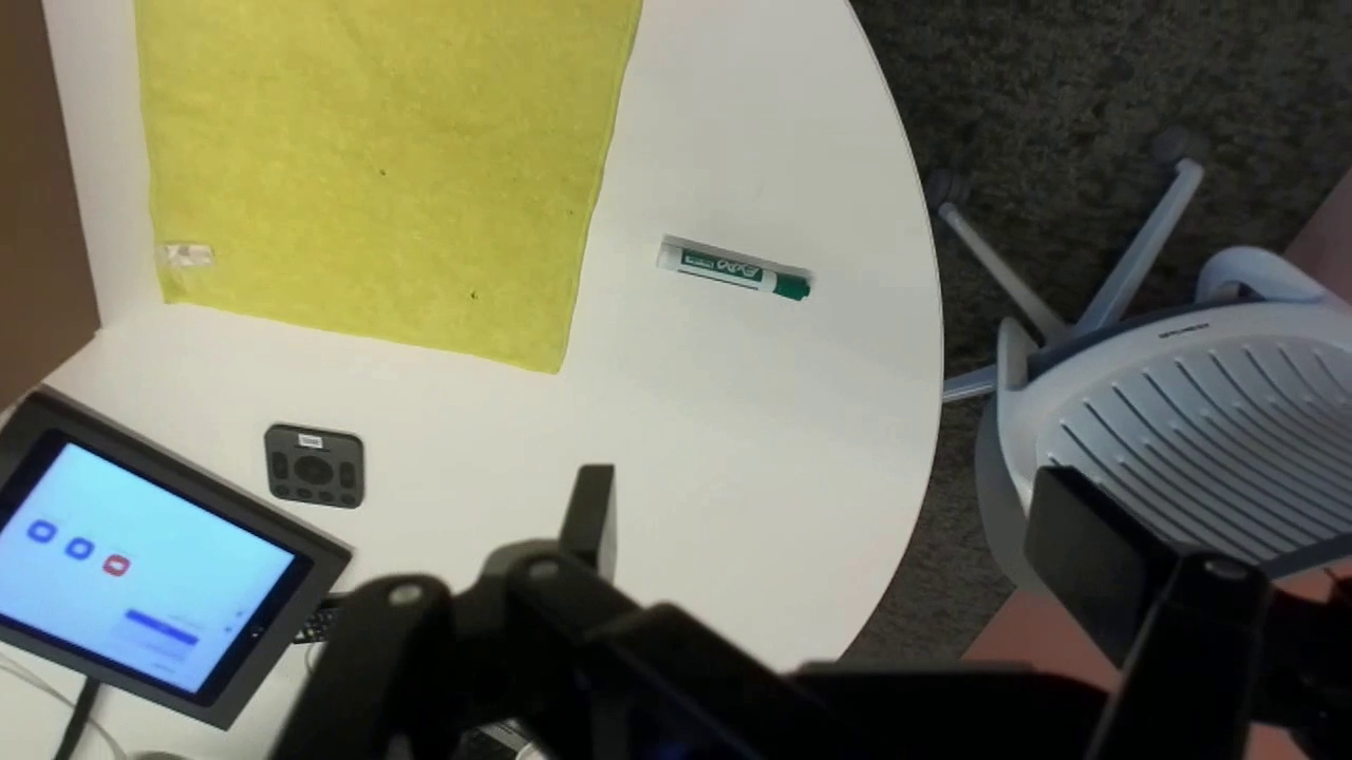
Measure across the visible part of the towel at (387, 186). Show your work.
Actual size: about 32.7 cm
Endpoints: (150, 186), (600, 186)
Apparent size = 600 - 150 = 450 px
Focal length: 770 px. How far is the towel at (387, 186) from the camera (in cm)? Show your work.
Depth = focal length * actual size / apparent size = 770 * 32.7 / 450 = 56.0 cm
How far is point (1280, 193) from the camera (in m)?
1.284
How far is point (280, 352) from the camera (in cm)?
63.7
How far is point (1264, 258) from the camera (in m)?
0.972
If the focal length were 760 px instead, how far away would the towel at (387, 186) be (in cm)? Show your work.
Depth = focal length * actual size / apparent size = 760 * 32.7 / 450 = 55.2 cm
